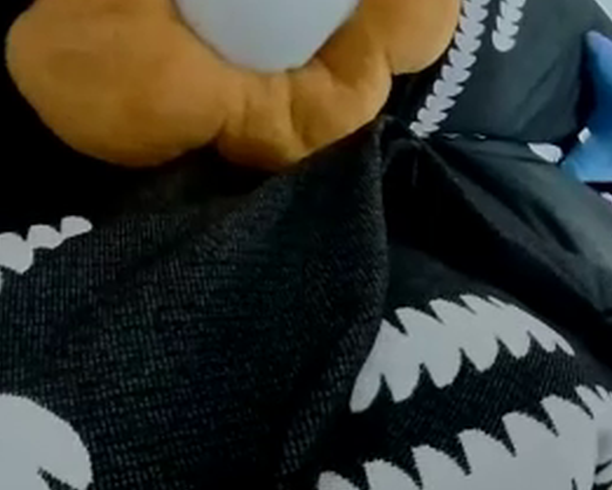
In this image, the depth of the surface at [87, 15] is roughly 15.4 centimeters.
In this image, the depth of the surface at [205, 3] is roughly 18.3 centimeters.
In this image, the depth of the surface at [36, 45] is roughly 15.5 centimeters.
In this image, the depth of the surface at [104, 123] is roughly 18.8 centimeters.
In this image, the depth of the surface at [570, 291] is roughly 20.9 centimeters.
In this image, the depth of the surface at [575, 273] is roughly 24.5 centimeters.
